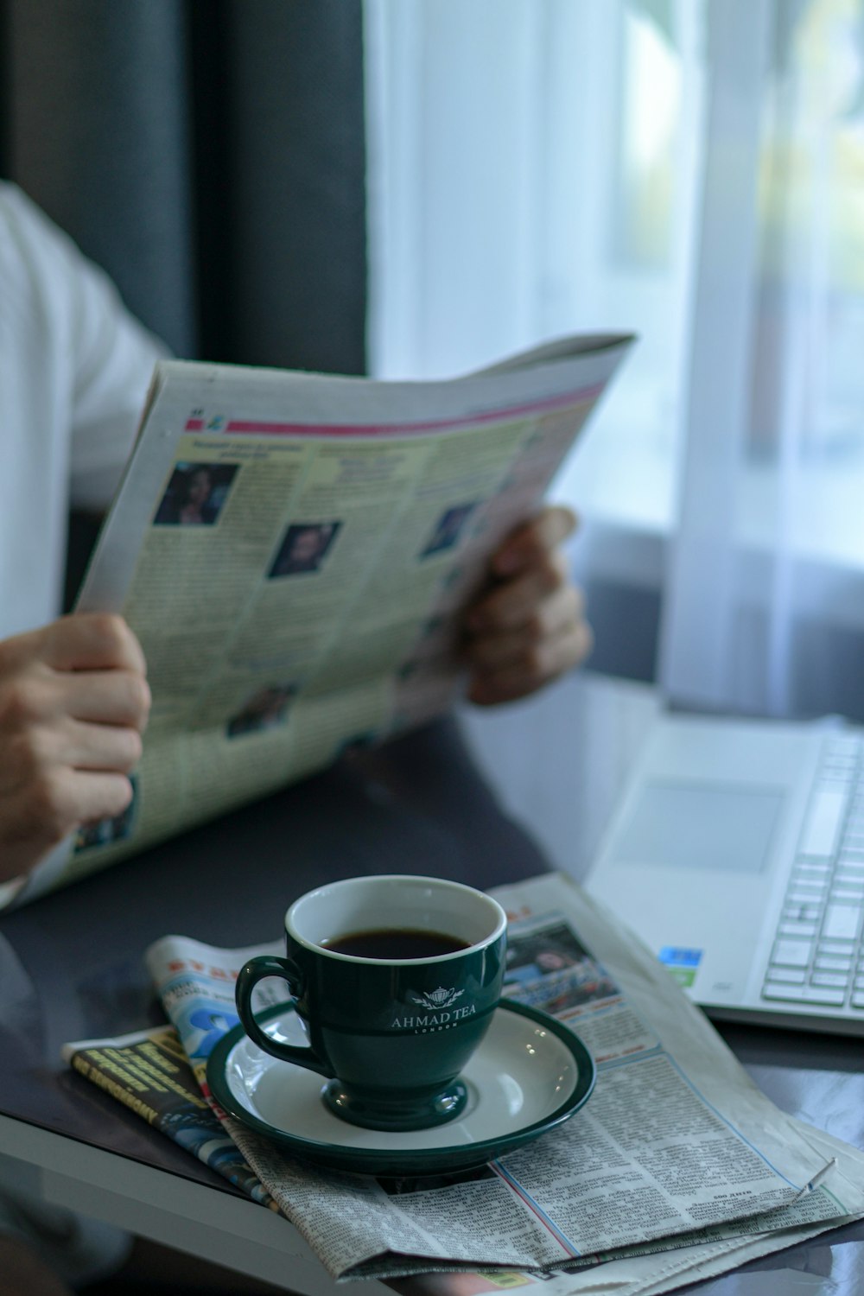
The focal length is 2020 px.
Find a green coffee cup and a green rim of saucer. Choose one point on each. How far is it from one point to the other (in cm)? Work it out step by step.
Green coffee cup: at (388, 994), depth ≈ 77.8 cm
Green rim of saucer: at (406, 1155), depth ≈ 77.0 cm
Gap across the image ≈ 6.0 cm
Depth gap = 77.8 - 77.0 = 0.8 cm
Total distance = sqrt(gap across the image^2 + depth gap^2) = sqrt(6.0^2 + 0.8^2) = 6.1 cm
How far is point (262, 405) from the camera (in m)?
0.958
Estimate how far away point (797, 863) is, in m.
1.084
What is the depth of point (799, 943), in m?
0.986
